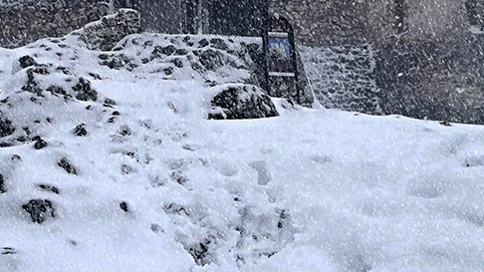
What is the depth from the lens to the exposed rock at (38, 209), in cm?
436.3
